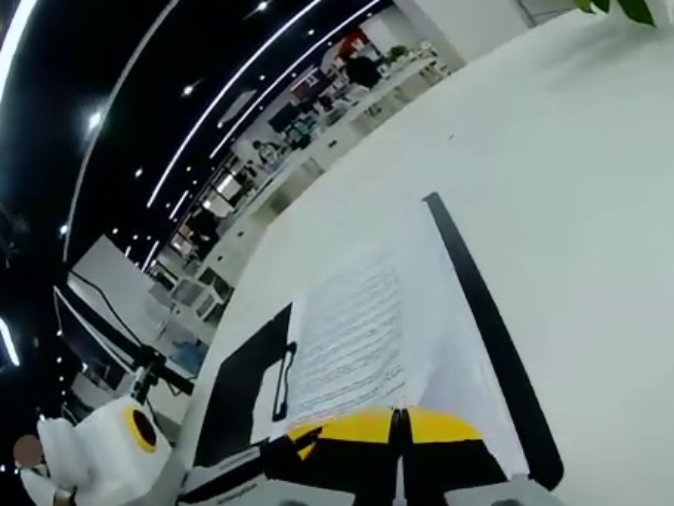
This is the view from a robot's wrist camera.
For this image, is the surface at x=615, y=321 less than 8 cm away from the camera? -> no
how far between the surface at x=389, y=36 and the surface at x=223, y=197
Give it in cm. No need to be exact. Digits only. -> 474
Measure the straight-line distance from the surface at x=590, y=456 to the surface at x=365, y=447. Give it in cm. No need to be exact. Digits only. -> 10
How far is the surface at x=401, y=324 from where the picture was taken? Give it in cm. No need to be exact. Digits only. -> 23
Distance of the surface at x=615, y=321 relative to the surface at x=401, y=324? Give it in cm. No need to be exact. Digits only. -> 15
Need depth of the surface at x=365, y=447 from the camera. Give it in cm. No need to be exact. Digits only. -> 7
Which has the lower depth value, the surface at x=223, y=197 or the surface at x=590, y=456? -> surface at x=590, y=456
